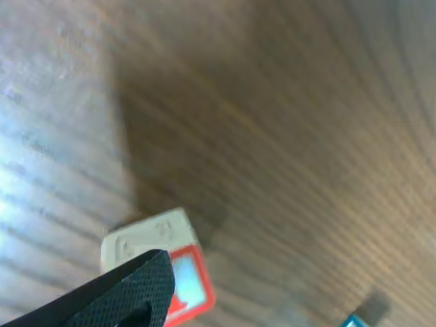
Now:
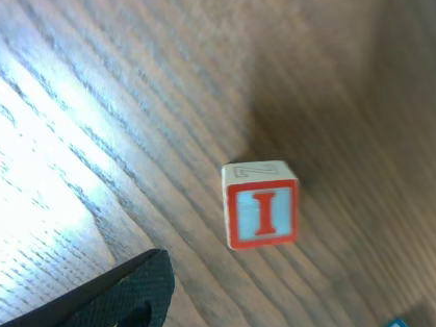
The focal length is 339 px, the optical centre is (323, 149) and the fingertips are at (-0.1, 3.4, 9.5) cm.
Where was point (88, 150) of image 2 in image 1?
out of view
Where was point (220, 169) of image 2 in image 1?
[99, 246]
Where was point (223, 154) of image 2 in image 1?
[99, 224]
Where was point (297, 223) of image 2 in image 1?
[210, 286]
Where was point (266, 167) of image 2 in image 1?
[158, 229]
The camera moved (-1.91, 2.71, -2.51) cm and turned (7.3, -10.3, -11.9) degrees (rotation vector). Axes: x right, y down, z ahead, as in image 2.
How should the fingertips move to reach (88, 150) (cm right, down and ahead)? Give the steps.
Same point in image 1: out of view, so can't triangulate
Estimated depth ≈ 14.4 cm
Right of the camera = (x − centre x) × depth ÷ focal length = (88 − 323) × 14.4 ÷ 339 = -10.0 cm
Down from the camera = (y − centre y) × depth ÷ focal length = (150 − 149) × 14.4 ÷ 339 = 0.0 cm
From the fingertips = (right, down, depth) − fingertips = (-10.0, 0.0, 14.4) − (-0.1, 3.4, 9.5) = (-9.9, -3.4, 4.9) cm
Between the fingers? no
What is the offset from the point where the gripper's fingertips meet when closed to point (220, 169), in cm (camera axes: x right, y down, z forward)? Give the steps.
Same point in image 1: (99, 246)
Lens distortion: small
Corrected for the turn = (99, 246) rotated by (-7.3, 10.3, 11.9) degrees = (154, 242)
Disparity in y = 242 − 169 = 73 px
Pixels from centre = 242 − 149 = 93 px
Depth = (focal length × move down − pixels from centre × move ahead) ÷ disparity = (339 × 2.71 − 93 × (-2.51)) ÷ 73 = (918.69 − (-233.43)) ÷ 73 = 1152.12 ÷ 73 = 15.8 cm
Right of the camera = (x − centre x) × depth ÷ focal length = (220 − 323) × 15.8 ÷ 339 = -4.8 cm
Down from the camera = (y − centre y) × depth ÷ focal length = (169 − 149) × 15.8 ÷ 339 = 0.9 cm
From the fingertips = (right, down, depth) − fingertips = (-4.8, 0.9, 15.8) − (-0.1, 3.4, 9.5) = (-4.7, -2.5, 6.3) cm
Between the fingers? no
